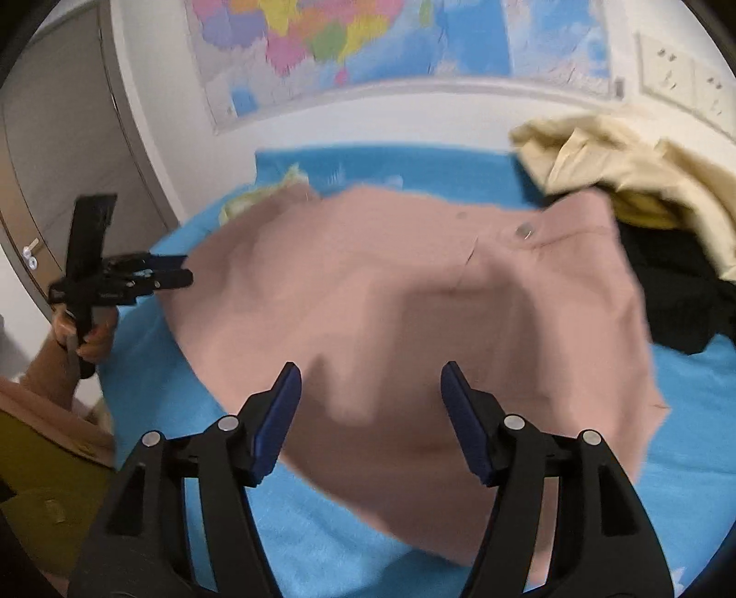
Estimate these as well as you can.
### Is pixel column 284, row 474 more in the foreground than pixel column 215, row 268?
Yes.

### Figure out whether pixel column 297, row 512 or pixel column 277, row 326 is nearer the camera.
pixel column 297, row 512

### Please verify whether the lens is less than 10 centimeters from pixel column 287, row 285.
No.

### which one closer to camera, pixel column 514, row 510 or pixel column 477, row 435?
Pixel column 514, row 510, it seems.

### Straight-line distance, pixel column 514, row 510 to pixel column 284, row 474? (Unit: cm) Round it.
Somewhere around 17 centimeters.

